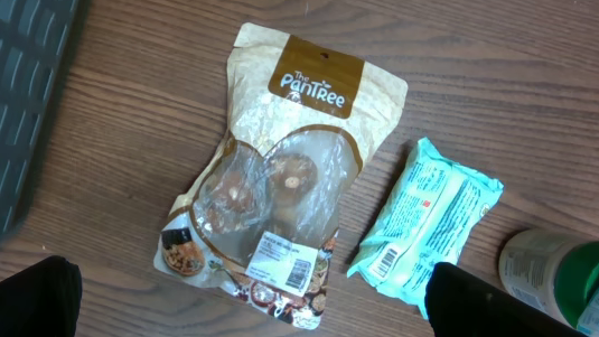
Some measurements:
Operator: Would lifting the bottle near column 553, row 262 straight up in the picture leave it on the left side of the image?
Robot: No
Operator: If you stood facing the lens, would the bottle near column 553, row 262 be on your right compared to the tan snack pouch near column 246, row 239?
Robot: No
